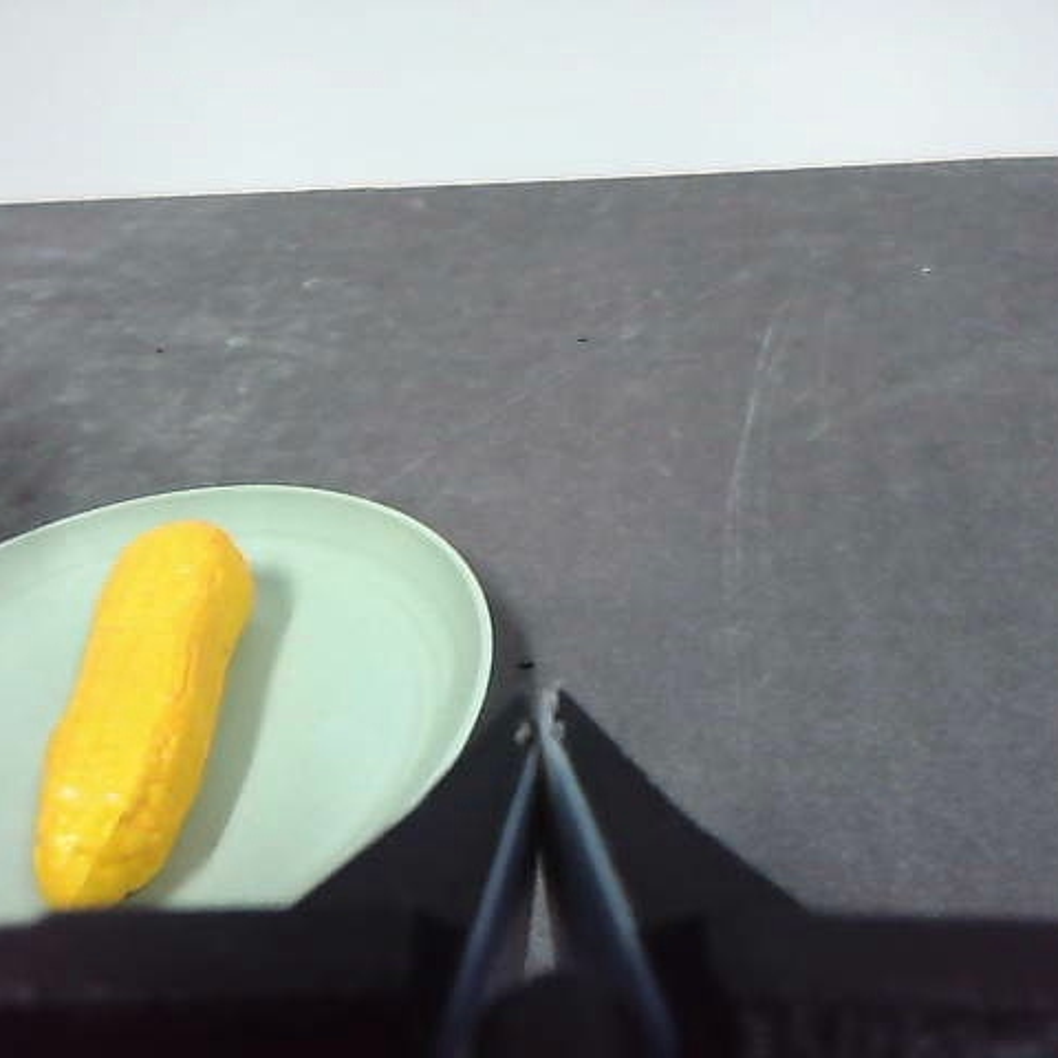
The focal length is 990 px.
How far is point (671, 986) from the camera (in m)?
0.066
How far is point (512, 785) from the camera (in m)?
0.102
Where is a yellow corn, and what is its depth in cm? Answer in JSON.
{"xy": [131, 743], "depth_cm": 24.5}
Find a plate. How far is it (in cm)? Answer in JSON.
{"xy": [360, 671], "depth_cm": 30.9}
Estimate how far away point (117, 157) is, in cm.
77.5
